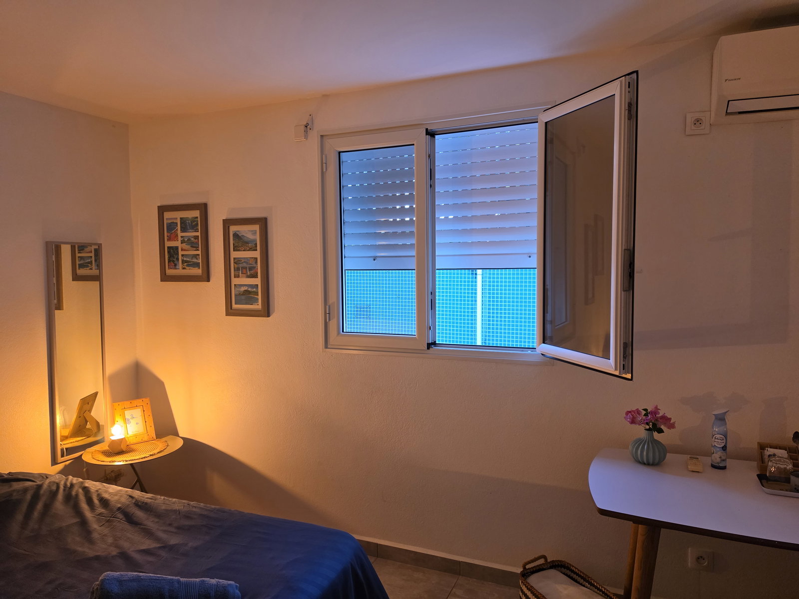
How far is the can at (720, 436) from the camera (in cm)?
201.5
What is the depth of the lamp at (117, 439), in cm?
295.1
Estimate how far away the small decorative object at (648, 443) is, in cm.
207.6
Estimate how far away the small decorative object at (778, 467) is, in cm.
188.3
